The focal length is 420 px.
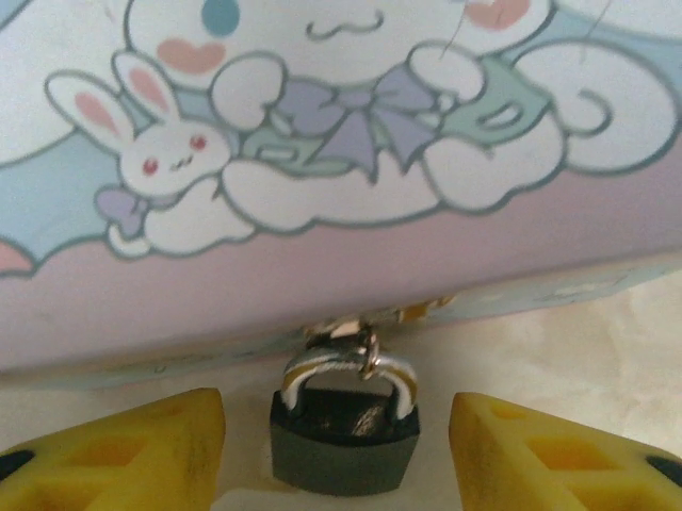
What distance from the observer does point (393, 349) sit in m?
0.118

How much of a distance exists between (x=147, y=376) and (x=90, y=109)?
75mm

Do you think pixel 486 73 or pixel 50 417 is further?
pixel 50 417

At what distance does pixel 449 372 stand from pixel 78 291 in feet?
0.314

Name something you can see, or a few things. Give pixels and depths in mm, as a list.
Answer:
- padlock [343,441]: 85 mm

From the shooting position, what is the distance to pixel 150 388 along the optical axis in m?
0.116

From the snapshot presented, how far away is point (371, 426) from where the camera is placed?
0.086 m

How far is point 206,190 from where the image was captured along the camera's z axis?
52mm

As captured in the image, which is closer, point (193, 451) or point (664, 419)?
point (193, 451)

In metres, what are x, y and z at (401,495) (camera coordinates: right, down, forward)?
(0.017, 0.061, 0.107)

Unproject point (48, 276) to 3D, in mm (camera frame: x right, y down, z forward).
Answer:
(-34, 2, 49)

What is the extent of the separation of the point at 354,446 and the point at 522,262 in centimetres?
5.5

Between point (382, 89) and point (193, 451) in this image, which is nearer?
point (382, 89)

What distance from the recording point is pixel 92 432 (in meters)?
0.071

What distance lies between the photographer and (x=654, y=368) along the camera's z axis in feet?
0.379

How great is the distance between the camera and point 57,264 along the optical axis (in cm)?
4.9

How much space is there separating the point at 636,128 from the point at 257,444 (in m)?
0.107

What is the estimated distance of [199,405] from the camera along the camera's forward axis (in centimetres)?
8.2
